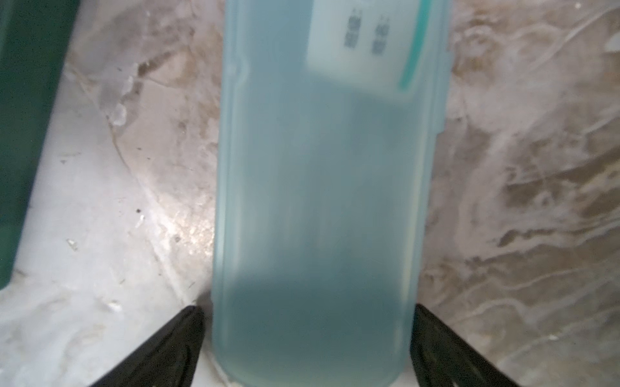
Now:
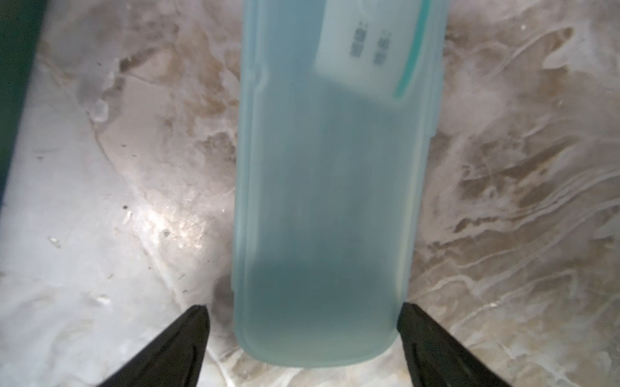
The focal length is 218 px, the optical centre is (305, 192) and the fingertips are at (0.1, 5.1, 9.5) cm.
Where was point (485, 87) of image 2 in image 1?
[532, 76]
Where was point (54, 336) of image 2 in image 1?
[67, 340]
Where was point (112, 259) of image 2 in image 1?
[124, 264]
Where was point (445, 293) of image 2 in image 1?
[489, 319]
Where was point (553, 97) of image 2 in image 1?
[618, 85]
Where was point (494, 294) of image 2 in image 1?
[553, 324]
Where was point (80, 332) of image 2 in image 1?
[91, 338]
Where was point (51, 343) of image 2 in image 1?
[64, 348]
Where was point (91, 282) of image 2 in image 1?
[104, 287]
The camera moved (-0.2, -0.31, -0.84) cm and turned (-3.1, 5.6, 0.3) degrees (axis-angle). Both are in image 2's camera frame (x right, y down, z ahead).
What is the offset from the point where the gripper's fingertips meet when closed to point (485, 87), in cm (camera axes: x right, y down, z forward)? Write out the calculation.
In image 1: (532, 76)
Lens distortion: small
With the camera's turn undone = (532, 76) rotated by (3.1, -5.6, -0.3) degrees = (497, 71)
Disparity in y = 71 − 87 = -16 px
Pixels from centre = 71 − 192 = -121 px
Depth = (focal length × move down − pixels from centre × move ahead) ÷ disparity = (218 × (-0.31) − (-121) × (-0.84)) ÷ (-16) = (-67.58 − 101.64) ÷ (-16) = -169.22 ÷ (-16) = 10.6 cm
Right of the camera ≈ 8.8 cm
Down from the camera ≈ -4.8 cm
From the fingertips = (right, down, depth) − fingertips = (8.8, -4.8, 10.6) − (0.1, 5.1, 9.5) = (8.7, -9.9, 1.1) cm
Would the fingertips close on that exact spot? no
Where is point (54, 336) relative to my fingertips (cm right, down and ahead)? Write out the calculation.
In image 1: (67, 340)
Lens distortion: small
With the camera's turn undone = (67, 340) rotated by (3.1, -5.6, -0.3) degrees = (26, 341)
Disparity in x = 26 − 54 = -28 px
Pixels from centre = 26 − 305 = -279 px
Depth = (focal length × move right − pixels from centre × move ahead) ÷ disparity = (218 × (-0.2) − (-279) × (-0.84)) ÷ (-28) = (-43.6 − 234.36) ÷ (-28) = -277.96 ÷ (-28) = 9.9 cm
Right of the camera ≈ -11.5 cm
Down from the camera ≈ 6.1 cm
From the fingertips = (right, down, depth) − fingertips = (-11.5, 6.1, 9.9) − (0.1, 5.1, 9.5) = (-11.6, 1.0, 0.4) cm
Would the fingertips close on that exact spot? no
